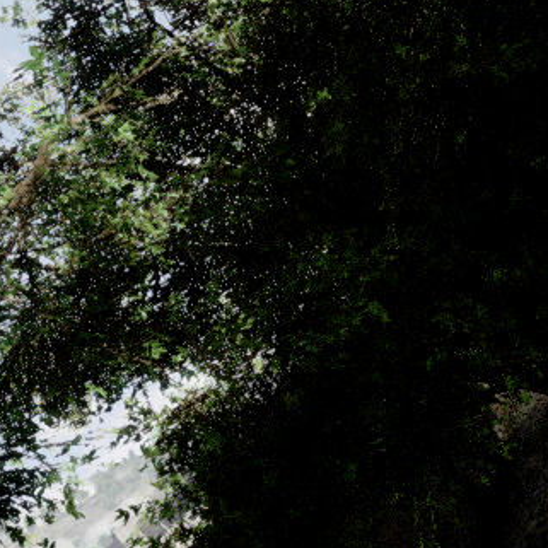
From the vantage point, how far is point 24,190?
314 cm

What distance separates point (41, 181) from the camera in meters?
3.03

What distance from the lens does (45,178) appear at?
3.30 meters

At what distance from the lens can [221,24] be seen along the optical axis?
6406mm

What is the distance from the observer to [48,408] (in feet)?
15.1

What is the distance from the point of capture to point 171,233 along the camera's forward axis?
192 inches

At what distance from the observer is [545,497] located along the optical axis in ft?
38.4

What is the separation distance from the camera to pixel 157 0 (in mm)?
6487

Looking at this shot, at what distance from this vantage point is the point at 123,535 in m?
47.2
